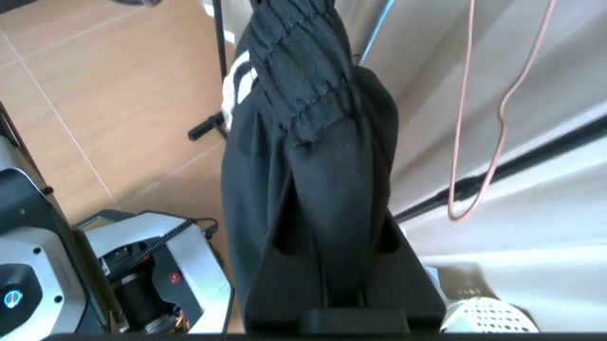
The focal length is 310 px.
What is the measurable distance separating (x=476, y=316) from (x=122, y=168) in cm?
142.6

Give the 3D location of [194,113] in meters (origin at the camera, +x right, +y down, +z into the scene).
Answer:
(-0.460, -0.251, 1.312)

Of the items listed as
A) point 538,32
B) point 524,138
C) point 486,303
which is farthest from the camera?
point 486,303

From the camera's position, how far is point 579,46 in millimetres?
435

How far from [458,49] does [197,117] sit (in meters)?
1.040

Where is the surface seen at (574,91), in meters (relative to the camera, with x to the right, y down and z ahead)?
(0.420, -0.124, 0.465)

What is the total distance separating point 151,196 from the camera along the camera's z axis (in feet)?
3.858

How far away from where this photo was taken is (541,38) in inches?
18.26

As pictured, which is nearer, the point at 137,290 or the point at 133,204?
the point at 137,290

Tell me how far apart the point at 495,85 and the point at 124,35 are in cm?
148.8

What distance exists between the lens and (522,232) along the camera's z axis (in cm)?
71.2

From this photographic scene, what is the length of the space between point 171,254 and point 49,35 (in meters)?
1.169

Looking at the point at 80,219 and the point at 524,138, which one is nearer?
the point at 524,138

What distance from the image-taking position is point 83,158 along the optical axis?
1172 millimetres

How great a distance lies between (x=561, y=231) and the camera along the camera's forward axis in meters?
0.621

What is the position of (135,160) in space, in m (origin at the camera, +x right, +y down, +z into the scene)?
(-0.663, -0.044, 1.208)

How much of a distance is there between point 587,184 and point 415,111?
14.65 inches

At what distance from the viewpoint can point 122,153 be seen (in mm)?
1207

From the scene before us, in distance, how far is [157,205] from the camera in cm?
117.1

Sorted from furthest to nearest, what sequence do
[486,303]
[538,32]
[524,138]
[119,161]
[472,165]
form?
[119,161] → [486,303] → [472,165] → [524,138] → [538,32]

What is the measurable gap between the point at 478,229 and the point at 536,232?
0.170m

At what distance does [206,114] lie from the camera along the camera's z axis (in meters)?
1.319

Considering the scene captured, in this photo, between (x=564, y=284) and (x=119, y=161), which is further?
(x=119, y=161)
